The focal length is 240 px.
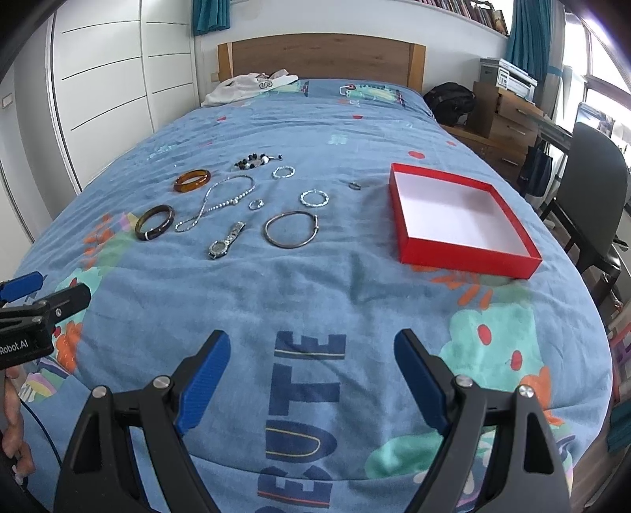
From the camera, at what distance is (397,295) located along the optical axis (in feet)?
0.757

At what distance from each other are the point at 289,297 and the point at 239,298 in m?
0.050

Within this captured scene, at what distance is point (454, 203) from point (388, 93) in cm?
118.1

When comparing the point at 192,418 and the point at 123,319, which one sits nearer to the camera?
the point at 192,418

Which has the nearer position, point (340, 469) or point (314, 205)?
point (340, 469)

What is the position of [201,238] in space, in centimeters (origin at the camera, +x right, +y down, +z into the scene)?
(-14.6, -3.7, 29.7)

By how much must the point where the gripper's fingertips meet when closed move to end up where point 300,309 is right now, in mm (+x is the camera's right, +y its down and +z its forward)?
(-12, 5, 94)

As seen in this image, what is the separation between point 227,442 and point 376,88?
5.235ft

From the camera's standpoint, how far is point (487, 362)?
0.559 feet

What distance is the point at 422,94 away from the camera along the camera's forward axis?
1.341 meters

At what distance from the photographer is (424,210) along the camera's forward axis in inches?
13.23

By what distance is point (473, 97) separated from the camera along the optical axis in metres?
1.105

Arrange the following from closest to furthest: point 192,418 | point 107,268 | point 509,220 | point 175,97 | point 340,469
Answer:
1. point 192,418
2. point 340,469
3. point 107,268
4. point 509,220
5. point 175,97

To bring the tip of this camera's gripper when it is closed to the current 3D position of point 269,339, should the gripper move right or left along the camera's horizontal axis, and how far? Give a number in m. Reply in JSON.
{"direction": "left", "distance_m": 0.039}

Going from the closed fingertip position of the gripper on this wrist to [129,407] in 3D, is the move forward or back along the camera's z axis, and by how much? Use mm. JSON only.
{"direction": "back", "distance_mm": 75}

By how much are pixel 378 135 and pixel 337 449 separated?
2.322ft

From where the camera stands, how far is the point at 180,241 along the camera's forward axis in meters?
0.294

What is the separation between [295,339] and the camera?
0.203m

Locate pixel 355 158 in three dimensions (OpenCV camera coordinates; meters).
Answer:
(0.090, -0.222, 0.462)

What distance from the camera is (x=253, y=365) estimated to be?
188 mm

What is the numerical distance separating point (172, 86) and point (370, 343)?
2033mm

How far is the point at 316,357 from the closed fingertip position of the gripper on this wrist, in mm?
74

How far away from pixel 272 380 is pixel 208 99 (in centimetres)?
162.3

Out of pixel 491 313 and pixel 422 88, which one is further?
pixel 422 88

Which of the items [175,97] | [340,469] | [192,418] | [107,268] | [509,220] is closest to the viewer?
[192,418]

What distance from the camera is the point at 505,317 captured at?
199mm

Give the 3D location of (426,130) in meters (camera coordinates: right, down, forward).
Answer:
(0.439, -0.518, 0.746)
